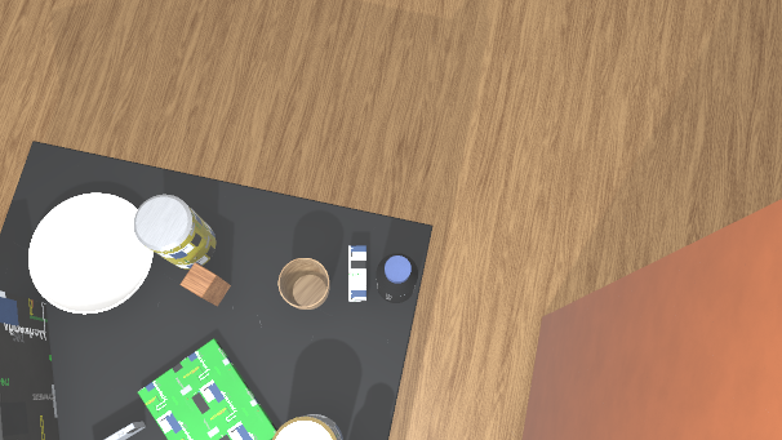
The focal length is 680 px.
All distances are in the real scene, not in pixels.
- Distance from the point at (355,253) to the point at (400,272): 0.11 m
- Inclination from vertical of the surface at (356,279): 90°
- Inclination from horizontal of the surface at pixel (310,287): 0°
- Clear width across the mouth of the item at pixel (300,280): 0.06 m
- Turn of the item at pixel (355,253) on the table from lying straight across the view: 90°
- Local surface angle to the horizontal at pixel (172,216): 0°
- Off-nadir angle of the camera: 15°
